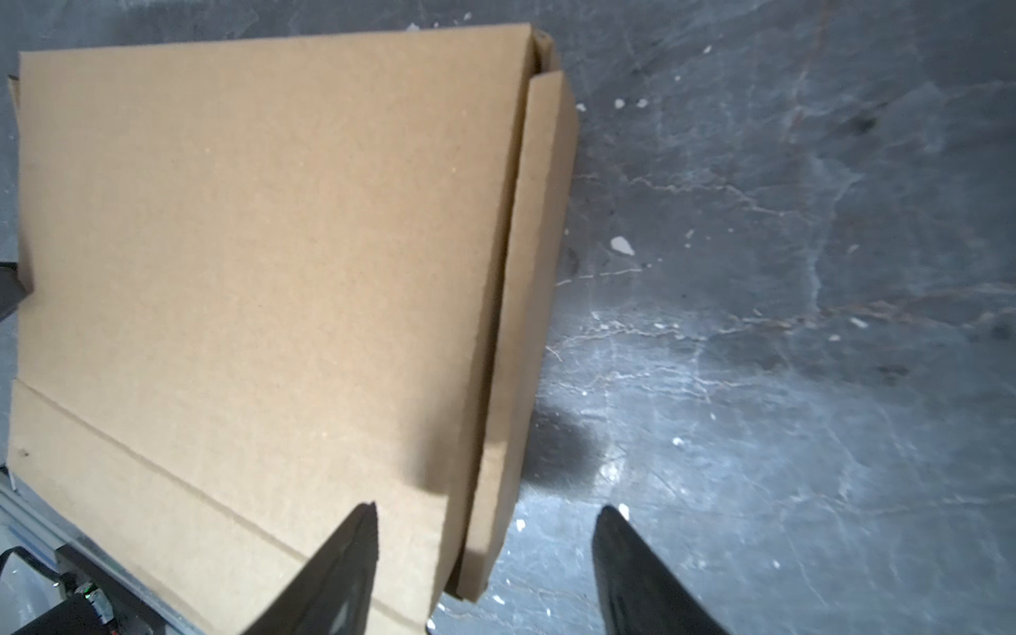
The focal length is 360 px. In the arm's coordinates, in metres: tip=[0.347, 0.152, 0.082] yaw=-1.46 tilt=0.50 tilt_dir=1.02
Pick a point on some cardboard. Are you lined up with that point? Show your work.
Cardboard: pixel (294, 208)
Going straight down, the gripper lands at: (545, 413)
Gap right in the picture ≈ -0.071 m
Gap up in the picture ≈ 0.079 m
Picture right, in the arm's axes = (cos(yaw), sin(yaw)) = (cos(-1.46), sin(-1.46)) = (0.111, -0.994)
Picture up, in the arm's axes = (-sin(yaw), cos(yaw)) = (0.994, 0.111)
Move = gap right × picture right + gap up × picture up = -0.071 × (0.111, -0.994) + 0.079 × (0.994, 0.111) = (0.071, 0.079) m
New position = tip + move = (0.347, 0.152) + (0.071, 0.079) = (0.418, 0.231) m
Distance to move = √(0.071² + 0.079²) = 0.106 m
Lined up (within 0.02 m)? 0.106 ≥ 0.02, so no
